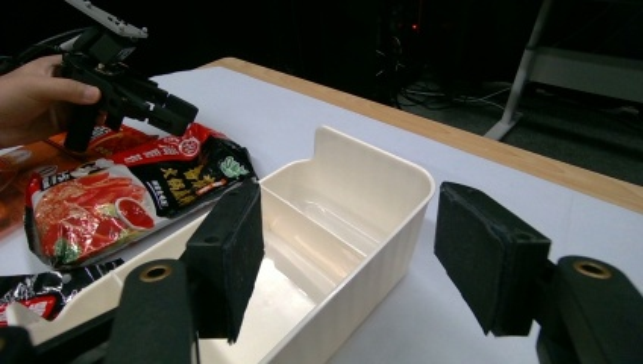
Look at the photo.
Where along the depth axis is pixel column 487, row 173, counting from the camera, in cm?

36.6 cm.

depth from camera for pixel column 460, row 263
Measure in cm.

8.5 cm.

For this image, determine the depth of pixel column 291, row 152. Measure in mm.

419 mm.

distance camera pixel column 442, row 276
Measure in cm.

27.0 cm.

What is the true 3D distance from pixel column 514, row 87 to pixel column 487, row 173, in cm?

139.7 cm.

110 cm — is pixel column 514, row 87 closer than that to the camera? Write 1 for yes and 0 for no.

0

